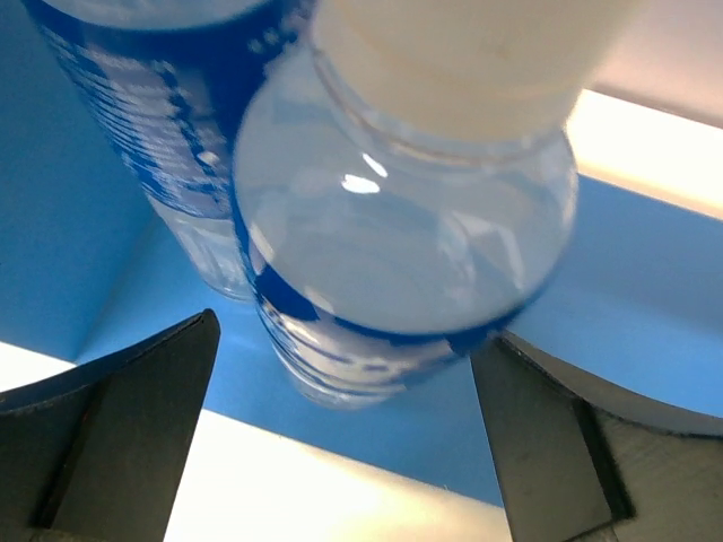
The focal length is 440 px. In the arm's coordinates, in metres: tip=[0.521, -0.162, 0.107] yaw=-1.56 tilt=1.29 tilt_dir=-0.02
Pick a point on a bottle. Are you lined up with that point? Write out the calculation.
Bottle: pixel (166, 72)
Spot straight below the gripper: (328, 367)
Offset right in the picture ≈ -0.041 m
Offset up in the picture ≈ 0.021 m
Picture right, in the arm's axes = (cos(yaw), sin(yaw)) = (cos(-1.56), sin(-1.56)) = (0.011, -1.000)
Picture up, in the arm's axes = (-sin(yaw), cos(yaw)) = (1.000, 0.011)
Move = offset right · picture right + offset up · picture up = -0.041 · (0.011, -1.000) + 0.021 · (1.000, 0.011) = (0.021, 0.041) m
Goal = tip + move = (0.521, -0.162) + (0.021, 0.041) = (0.542, -0.121) m
Length of the move = √(0.021² + 0.041²) = 0.046 m
Lined up (within 0.02 m)? 0.046 ≥ 0.02, so no
